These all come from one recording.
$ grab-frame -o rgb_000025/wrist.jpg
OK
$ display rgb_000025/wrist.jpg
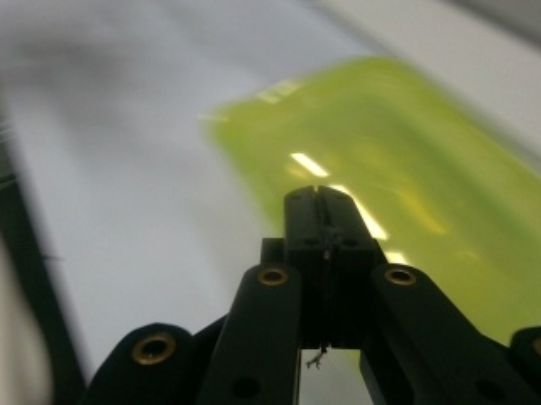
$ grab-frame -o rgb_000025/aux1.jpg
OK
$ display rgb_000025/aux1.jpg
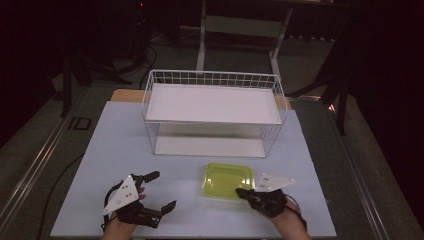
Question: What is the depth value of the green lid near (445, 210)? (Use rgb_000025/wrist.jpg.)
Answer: Approximately 7.8 in.

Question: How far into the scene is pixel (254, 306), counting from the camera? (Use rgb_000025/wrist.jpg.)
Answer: Approximately 2.5 in.

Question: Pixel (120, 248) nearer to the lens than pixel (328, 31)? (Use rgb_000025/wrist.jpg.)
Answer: Yes.

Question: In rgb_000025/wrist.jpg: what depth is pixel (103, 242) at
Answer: Approximately 7.9 in.

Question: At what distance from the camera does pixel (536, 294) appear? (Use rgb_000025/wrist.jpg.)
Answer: Approximately 6.8 in.

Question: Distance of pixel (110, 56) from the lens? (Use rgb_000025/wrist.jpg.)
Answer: Approximately 11.7 in.

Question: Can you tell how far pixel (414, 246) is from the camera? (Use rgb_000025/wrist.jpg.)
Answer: Approximately 7.4 in.

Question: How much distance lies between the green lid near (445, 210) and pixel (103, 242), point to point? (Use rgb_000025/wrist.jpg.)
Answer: Approximately 7.3 in.

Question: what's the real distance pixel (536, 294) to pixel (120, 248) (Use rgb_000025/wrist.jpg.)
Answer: Approximately 8.3 in.

